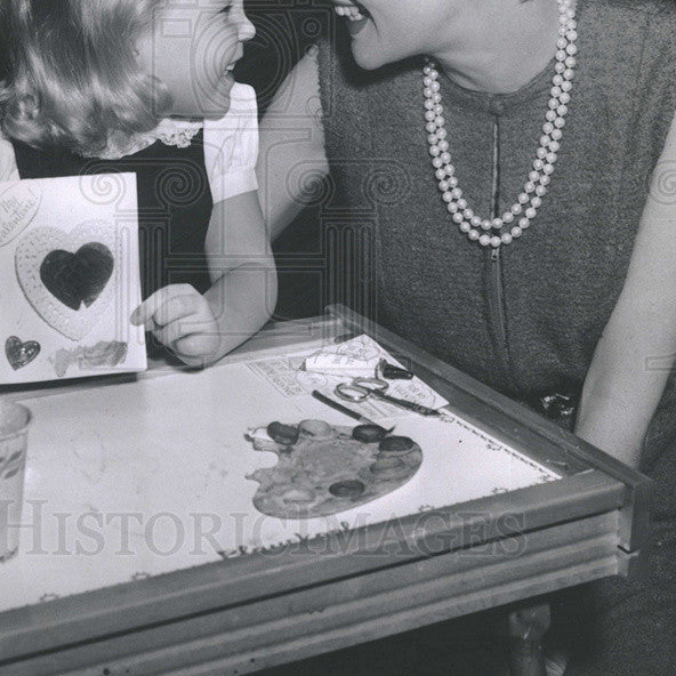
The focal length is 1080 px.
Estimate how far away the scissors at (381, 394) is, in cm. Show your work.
Opposite edges: (334, 389), (440, 409)
Real size across the line of sight ≈ 9.7 cm
Size in pixels = √((440 - 334)² + (409 - 389)²) = 108 px
Distance = focal length · real size / size in pixels = 1080 · 9.7 / 108 = 97.0 cm
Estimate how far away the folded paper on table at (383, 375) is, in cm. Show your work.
Opposite edges: (340, 342), (442, 416)
Real size across the line of sight ≈ 12.1 cm
Size in pixels = √((442 - 340)² + (416 - 342)²) = 126 px
Distance = focal length · real size / size in pixels = 1080 · 12.1 / 126 = 103.7 cm
